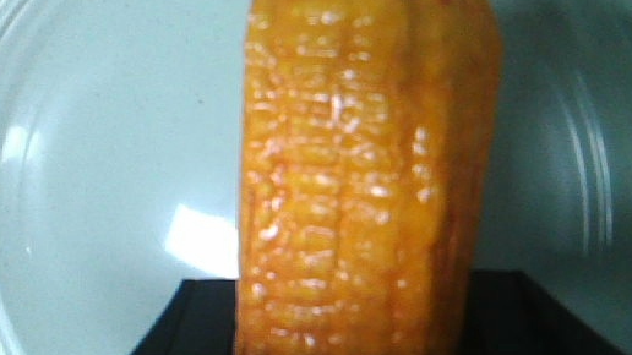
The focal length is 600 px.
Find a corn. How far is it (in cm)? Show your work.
Pixel: (372, 53)
Edges: (240, 187), (479, 196)
Apparent size = √((479 − 240)² + (196 − 187)²) = 239 px
Physical size ≈ 3.8 cm
Depth = focal length × physical size / apparent size = 600 × 3.8 / 239 = 9.5 cm
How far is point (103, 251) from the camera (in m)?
0.153
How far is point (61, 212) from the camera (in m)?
0.155
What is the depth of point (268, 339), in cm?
9.1
